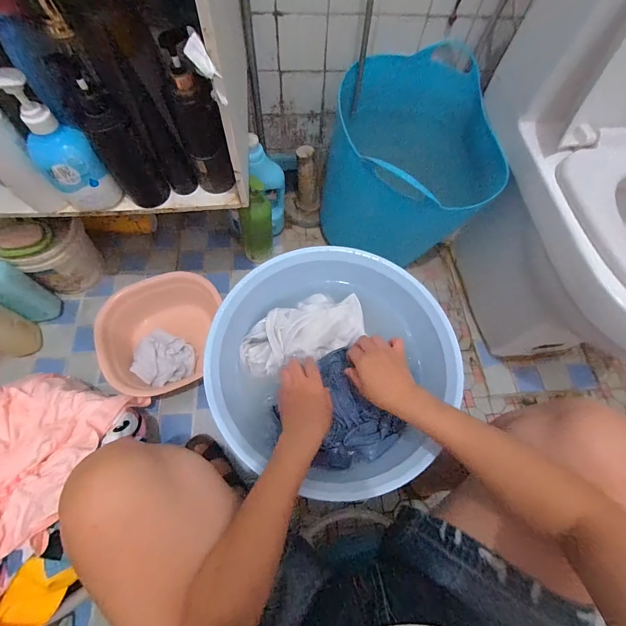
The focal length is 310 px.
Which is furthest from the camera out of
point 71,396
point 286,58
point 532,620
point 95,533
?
point 286,58

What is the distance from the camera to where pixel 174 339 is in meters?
0.747

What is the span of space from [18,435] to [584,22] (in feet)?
3.774

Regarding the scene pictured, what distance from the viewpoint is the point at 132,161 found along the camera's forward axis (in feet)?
1.651

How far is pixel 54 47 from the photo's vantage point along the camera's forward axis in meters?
0.400

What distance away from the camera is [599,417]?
36.0cm

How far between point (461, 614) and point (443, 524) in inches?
3.43

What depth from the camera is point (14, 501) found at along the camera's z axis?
475 millimetres

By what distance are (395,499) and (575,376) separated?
588 mm

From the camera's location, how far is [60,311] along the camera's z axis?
0.804 meters

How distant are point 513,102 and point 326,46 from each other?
1.423 feet

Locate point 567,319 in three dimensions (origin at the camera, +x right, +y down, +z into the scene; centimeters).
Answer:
(46.6, 1.2, 57.1)

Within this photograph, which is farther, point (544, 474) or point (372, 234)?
point (372, 234)

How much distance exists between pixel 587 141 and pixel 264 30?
0.696 m

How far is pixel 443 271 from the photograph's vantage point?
0.953 m

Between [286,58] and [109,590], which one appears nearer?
[109,590]

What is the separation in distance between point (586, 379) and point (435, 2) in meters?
0.981

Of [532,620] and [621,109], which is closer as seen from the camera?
[532,620]

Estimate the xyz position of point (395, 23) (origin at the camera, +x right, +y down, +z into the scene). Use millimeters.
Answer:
(187, -657, 707)

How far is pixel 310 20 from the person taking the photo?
68.8cm

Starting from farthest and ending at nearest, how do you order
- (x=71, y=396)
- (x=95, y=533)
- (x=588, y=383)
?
(x=588, y=383), (x=71, y=396), (x=95, y=533)

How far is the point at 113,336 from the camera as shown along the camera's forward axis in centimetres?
70.8

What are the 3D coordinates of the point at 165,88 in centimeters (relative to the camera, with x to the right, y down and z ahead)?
(-19.9, -30.3, 41.9)
